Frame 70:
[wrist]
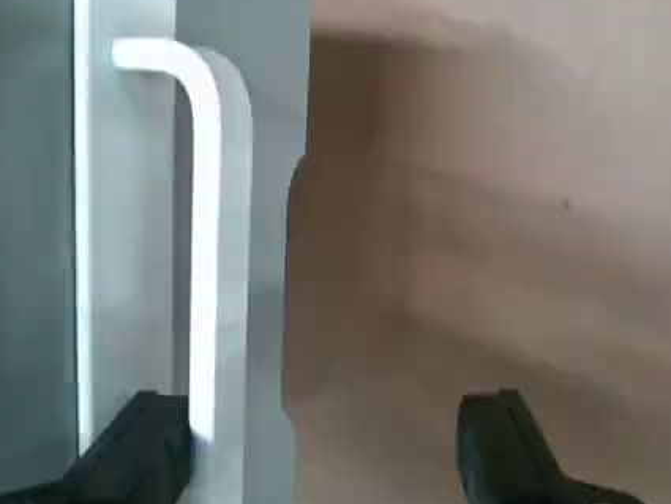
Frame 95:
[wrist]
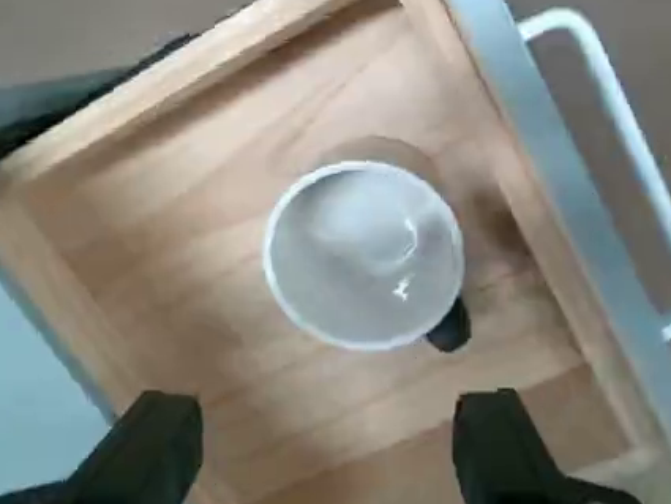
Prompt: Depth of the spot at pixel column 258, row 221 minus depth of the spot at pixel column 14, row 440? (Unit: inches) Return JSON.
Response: {"answer_in": 4.6}

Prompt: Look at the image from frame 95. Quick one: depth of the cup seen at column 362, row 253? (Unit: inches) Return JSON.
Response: {"answer_in": 14.5}

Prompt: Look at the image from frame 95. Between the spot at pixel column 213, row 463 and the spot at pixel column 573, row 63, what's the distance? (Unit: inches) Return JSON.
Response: {"answer_in": 16.4}

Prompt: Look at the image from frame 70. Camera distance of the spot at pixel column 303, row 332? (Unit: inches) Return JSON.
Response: {"answer_in": 17.4}

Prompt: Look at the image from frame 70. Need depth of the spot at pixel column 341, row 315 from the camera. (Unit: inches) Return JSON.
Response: {"answer_in": 16.8}

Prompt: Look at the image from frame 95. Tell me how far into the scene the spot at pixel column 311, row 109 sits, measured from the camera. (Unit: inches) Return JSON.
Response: {"answer_in": 13.8}

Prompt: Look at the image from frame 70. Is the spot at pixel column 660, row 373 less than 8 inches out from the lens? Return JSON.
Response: {"answer": false}

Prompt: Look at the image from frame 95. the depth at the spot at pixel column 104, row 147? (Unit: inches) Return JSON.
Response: {"answer_in": 13.8}

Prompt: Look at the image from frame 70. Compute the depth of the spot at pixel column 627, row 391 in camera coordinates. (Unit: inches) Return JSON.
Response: {"answer_in": 13.5}

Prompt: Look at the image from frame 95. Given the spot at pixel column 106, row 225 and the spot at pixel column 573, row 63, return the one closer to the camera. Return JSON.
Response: {"answer": "spot at pixel column 106, row 225"}

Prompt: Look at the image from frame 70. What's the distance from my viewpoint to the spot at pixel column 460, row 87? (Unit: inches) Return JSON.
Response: {"answer_in": 14.1}

